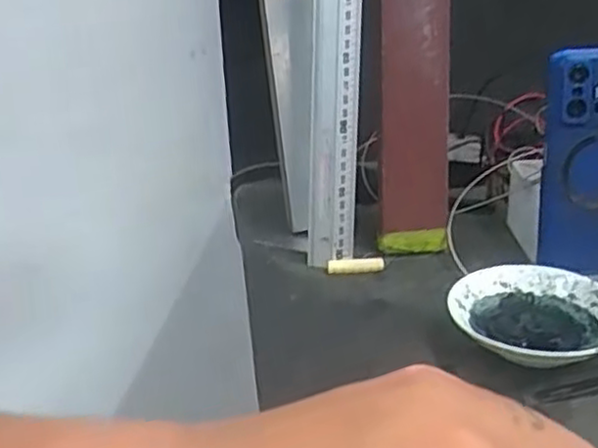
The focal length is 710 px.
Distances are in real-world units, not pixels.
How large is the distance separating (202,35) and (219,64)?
0.037 m

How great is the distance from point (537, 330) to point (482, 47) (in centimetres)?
33.9

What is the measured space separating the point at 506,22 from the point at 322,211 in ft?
0.916

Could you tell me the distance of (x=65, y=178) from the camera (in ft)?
2.645

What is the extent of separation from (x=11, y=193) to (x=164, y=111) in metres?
0.217

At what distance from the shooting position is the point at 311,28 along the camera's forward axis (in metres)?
0.558

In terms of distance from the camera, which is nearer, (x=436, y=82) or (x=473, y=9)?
(x=436, y=82)

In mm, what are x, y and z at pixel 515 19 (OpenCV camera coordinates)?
(204, -193, 678)

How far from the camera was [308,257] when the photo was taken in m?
0.577

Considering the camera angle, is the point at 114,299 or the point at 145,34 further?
the point at 114,299

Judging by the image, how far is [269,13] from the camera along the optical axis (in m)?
0.595

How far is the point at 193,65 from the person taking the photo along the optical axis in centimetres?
69.7

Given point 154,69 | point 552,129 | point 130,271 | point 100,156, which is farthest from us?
point 130,271

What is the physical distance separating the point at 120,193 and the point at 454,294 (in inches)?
18.30

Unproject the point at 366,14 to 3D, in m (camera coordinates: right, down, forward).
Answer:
(0.050, -0.156, 0.531)

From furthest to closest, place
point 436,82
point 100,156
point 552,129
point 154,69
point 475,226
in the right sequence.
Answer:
point 100,156 → point 154,69 → point 475,226 → point 436,82 → point 552,129

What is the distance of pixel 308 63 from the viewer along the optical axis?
1.858 feet

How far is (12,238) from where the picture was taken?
2.791ft

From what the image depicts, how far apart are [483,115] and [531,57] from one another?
7.3 centimetres

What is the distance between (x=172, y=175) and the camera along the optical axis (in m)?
0.796

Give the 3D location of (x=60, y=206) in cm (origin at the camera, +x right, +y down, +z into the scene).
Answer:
(-27.9, -2.0, 82.7)

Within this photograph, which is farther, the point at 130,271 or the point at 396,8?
the point at 130,271

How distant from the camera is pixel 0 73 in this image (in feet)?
2.400
